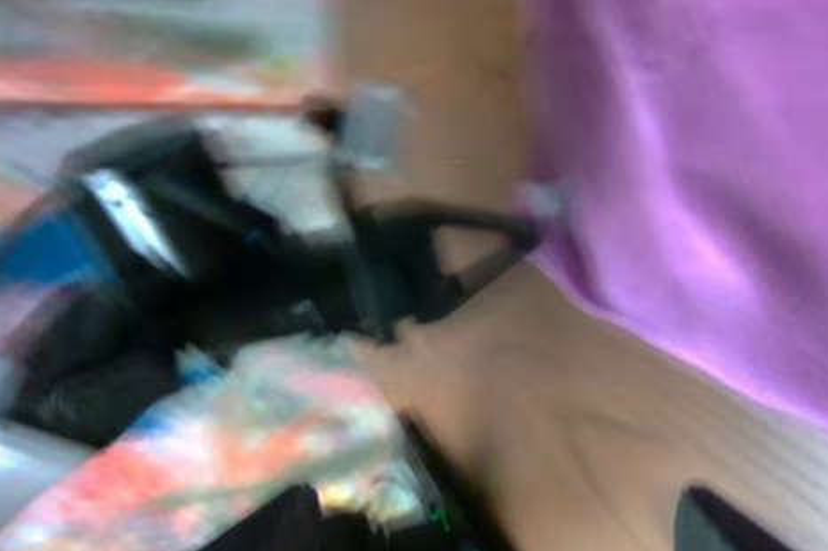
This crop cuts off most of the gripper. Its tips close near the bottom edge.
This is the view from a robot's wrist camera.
(1) Relative to my fingertips, how far to the side is the purple cloth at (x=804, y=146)?
[A] right: 10.7 cm [B] left: 10.7 cm
Solution: [A]
(2) Along the tool's pointing axis, how far past the tip is the purple cloth?
[A] 28.0 cm [B] 13.4 cm
Solution: [B]
(3) For the purple cloth, give the up-or-down offset from the gripper's boresight in the wrist image.
[A] up: 4.2 cm [B] down: 4.2 cm
Solution: [A]
